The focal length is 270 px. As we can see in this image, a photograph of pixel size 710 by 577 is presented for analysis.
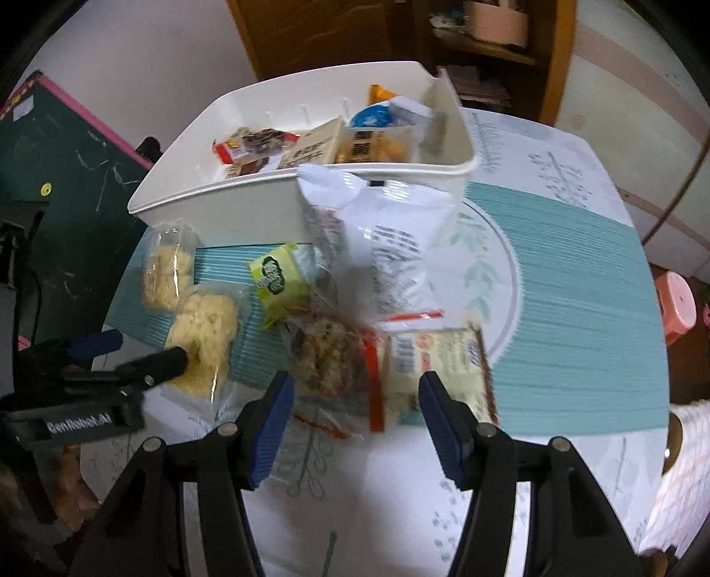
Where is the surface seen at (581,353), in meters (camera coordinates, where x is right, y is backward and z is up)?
(0.170, -0.150, -0.036)

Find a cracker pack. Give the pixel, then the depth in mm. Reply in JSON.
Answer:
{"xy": [439, 359], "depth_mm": 153}

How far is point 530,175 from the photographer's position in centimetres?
22.7

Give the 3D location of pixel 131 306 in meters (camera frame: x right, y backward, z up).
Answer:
(-0.264, -0.239, -0.001)

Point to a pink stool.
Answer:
[678, 306]

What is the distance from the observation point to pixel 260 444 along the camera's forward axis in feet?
0.236

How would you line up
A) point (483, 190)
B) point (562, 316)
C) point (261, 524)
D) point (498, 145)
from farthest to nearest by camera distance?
point (498, 145), point (483, 190), point (562, 316), point (261, 524)

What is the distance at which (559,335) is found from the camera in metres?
0.160

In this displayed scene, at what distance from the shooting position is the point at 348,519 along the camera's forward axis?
134 millimetres

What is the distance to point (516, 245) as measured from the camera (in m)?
0.195

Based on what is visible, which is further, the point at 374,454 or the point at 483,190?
the point at 483,190

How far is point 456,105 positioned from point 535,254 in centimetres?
13.8

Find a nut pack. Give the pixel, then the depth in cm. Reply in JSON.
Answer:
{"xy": [328, 355], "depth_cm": 14.9}

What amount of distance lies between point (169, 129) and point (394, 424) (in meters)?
1.115

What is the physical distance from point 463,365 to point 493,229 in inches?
5.03

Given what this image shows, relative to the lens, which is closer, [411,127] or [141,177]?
[411,127]

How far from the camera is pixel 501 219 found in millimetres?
207

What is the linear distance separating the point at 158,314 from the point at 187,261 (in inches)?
2.85

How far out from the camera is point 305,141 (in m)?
0.220

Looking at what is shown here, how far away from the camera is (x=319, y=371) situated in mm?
149
